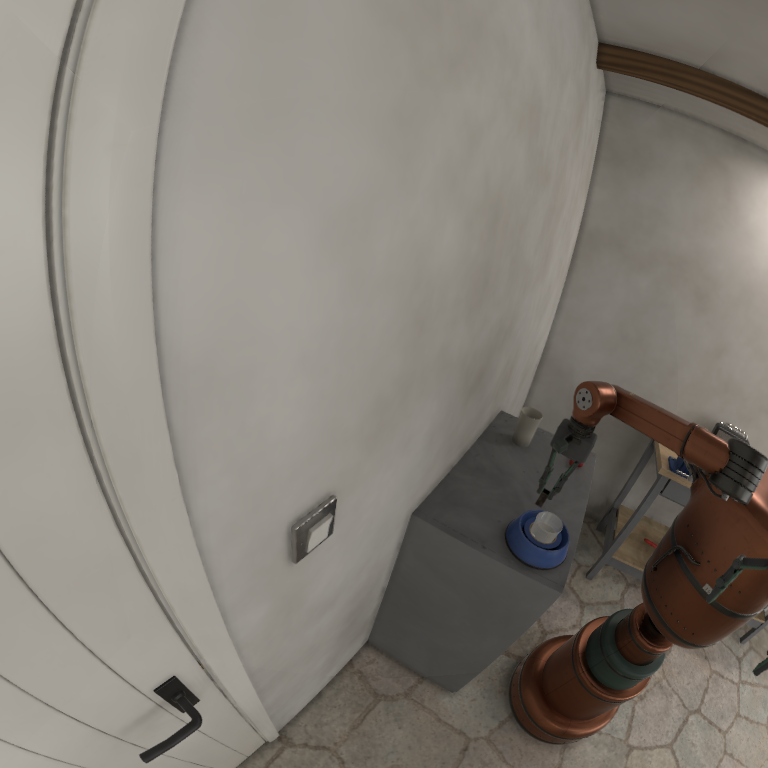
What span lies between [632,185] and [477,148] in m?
1.746

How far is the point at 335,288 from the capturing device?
1.133 feet

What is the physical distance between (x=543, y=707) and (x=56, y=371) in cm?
168.5

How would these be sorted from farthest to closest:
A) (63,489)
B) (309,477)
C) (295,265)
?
(309,477) > (295,265) > (63,489)

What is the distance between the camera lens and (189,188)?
0.608 feet

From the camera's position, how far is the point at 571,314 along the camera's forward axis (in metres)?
1.953

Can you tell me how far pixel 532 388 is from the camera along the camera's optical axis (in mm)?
2233

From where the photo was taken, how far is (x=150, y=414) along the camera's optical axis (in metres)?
0.212

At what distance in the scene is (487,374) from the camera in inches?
40.61

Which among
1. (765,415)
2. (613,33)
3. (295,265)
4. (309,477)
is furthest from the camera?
(765,415)

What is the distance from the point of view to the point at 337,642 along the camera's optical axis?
0.944 metres

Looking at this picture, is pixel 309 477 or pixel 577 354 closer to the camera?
pixel 309 477

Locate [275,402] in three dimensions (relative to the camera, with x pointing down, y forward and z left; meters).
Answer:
(0.017, 0.339, 0.101)

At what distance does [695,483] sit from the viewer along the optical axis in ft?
2.377

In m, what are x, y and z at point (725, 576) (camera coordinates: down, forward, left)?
(0.273, 0.320, -0.484)

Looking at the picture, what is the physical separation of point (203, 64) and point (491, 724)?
189.6 centimetres

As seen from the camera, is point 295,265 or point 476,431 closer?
point 295,265

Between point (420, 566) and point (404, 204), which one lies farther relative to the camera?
point (420, 566)

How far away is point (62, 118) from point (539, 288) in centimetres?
138.6

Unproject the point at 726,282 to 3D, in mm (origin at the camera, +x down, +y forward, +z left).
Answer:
(-543, 1351, -1832)

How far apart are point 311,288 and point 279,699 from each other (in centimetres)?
107.2

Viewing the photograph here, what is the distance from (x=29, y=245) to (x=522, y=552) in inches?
39.84

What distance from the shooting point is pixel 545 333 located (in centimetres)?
191.6
